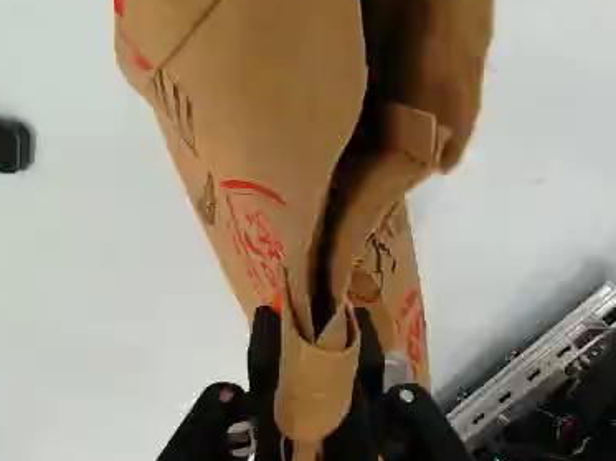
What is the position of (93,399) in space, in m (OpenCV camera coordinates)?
(-0.371, 0.292, 0.682)

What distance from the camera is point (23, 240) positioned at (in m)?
0.585

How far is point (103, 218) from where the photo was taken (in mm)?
568

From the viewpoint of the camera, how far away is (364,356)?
0.144 m

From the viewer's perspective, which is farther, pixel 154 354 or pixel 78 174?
pixel 154 354

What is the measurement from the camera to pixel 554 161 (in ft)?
1.687

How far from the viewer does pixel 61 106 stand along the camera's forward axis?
51.6 cm

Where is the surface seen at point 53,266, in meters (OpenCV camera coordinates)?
(-0.384, 0.056, 0.597)

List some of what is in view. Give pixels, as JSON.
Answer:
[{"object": "bag", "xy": [241, 65]}]

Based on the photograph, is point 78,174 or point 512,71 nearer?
point 512,71

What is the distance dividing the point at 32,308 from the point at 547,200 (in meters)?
0.787

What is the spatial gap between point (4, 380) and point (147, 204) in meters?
0.437

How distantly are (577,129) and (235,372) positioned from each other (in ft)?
2.007

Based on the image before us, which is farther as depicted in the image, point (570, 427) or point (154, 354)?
point (154, 354)

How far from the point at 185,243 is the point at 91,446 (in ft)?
1.510

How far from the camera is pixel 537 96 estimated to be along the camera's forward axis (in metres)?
0.489

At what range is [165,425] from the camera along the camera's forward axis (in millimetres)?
694

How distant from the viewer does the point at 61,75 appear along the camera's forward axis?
0.503 meters
